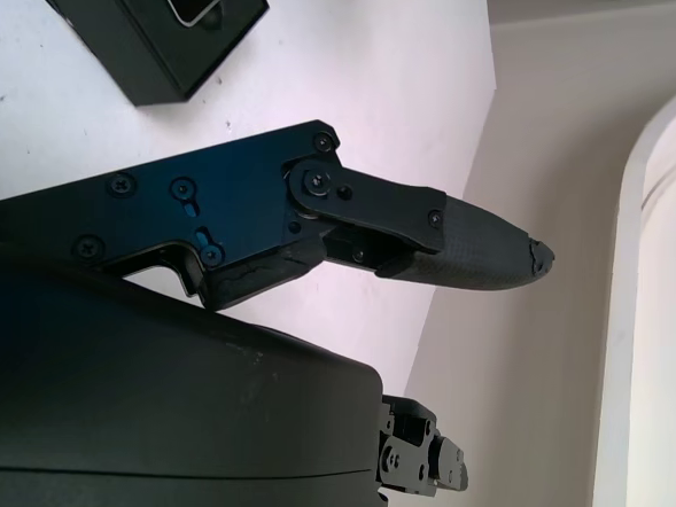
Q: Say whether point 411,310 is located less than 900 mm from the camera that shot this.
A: yes
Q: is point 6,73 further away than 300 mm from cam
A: no
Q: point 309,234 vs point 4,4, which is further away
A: Point 4,4 sits farther back.
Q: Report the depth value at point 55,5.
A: The depth is 198 mm.
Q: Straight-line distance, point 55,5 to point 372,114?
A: roughly 337 mm
